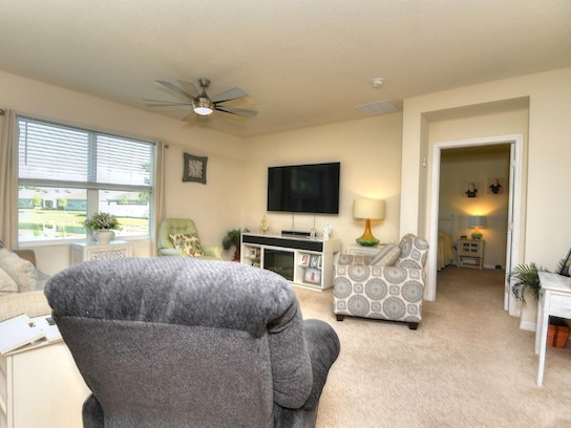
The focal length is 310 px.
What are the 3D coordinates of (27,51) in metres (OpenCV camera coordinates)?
(-2.34, -1.47, 2.71)

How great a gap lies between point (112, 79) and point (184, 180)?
72.5 inches

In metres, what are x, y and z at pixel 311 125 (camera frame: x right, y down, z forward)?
(0.41, -1.45, 5.10)

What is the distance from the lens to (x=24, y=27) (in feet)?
7.72

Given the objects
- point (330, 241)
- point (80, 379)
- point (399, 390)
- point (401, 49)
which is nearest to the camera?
point (80, 379)

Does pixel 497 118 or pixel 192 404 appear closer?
pixel 192 404

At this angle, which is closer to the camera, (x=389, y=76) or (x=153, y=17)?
(x=153, y=17)

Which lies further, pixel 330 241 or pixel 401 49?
pixel 330 241

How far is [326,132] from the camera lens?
503 centimetres

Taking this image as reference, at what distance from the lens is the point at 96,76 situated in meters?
3.21

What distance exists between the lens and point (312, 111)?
4358 mm

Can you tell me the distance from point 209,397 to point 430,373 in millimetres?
1991

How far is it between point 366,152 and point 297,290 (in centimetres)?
226

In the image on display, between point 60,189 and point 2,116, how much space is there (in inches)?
35.6

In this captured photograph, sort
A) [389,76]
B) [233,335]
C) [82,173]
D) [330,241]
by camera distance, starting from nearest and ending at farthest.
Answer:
[233,335], [389,76], [82,173], [330,241]

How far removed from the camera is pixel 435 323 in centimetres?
323

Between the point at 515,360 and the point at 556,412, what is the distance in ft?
2.22

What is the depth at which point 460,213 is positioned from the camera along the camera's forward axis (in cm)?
698

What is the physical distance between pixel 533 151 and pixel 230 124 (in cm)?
394

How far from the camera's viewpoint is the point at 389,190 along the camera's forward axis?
4.48m

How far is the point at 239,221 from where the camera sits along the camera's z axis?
5.93 m

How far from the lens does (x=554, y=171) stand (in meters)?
3.07

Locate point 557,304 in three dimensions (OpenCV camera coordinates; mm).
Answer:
(1817, 608, 2159)
